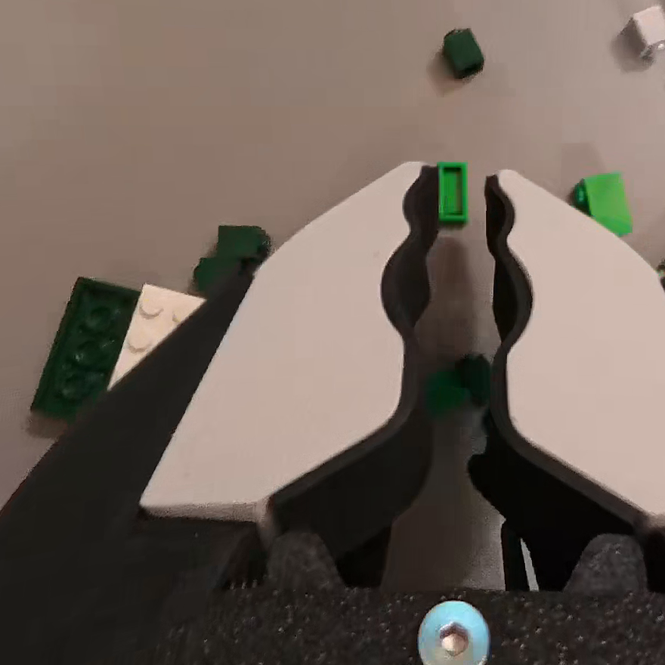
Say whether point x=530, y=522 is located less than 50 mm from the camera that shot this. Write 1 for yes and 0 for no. 0
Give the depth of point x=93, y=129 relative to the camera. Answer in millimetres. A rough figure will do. Around 170 mm
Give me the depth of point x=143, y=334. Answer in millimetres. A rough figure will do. Around 157 mm
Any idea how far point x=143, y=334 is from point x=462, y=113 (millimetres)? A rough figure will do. Around 96 mm
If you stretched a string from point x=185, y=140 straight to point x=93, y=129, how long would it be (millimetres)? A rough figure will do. Around 24 mm
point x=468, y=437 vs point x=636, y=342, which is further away Point x=468, y=437
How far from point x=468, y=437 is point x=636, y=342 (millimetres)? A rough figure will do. Around 81 mm
